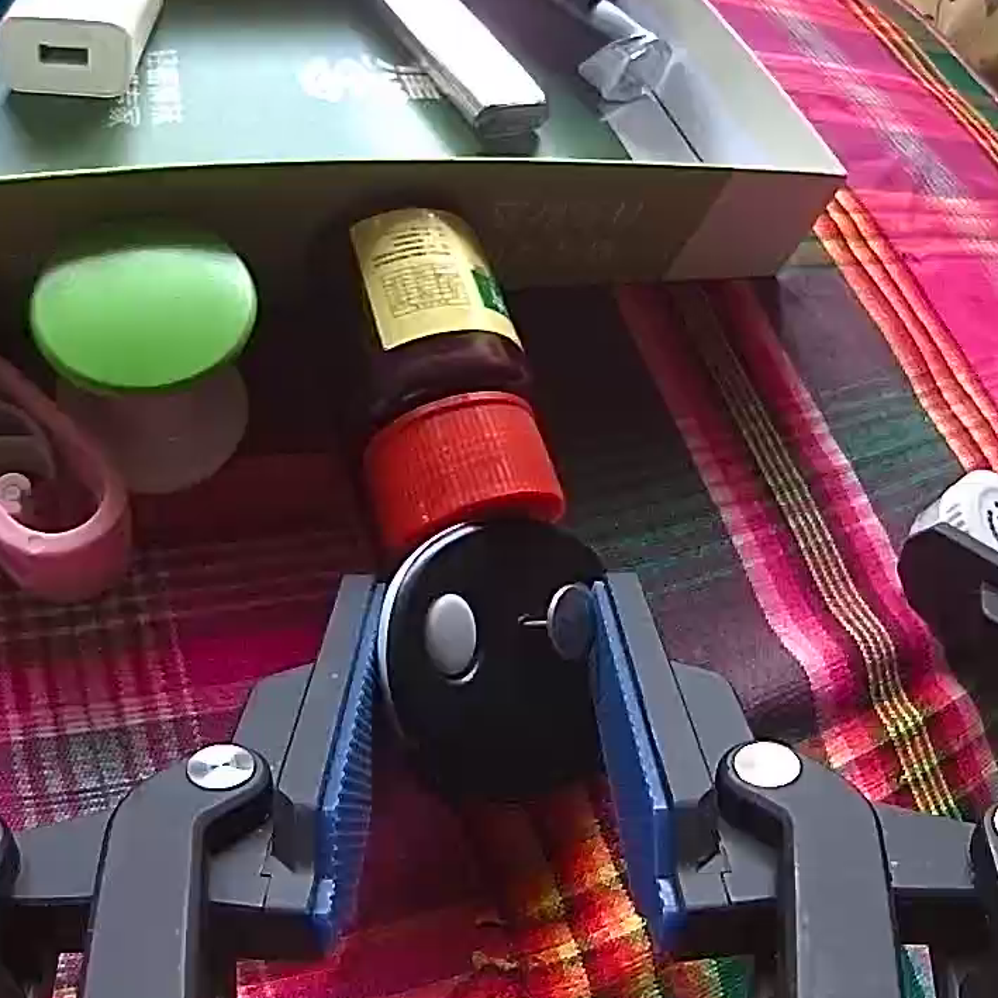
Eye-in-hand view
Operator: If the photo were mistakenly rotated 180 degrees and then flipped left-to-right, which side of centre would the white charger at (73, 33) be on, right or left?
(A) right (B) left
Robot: B
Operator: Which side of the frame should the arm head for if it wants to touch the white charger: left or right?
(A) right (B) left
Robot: B
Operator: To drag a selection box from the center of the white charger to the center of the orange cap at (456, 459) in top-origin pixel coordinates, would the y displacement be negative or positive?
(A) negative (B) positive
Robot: B
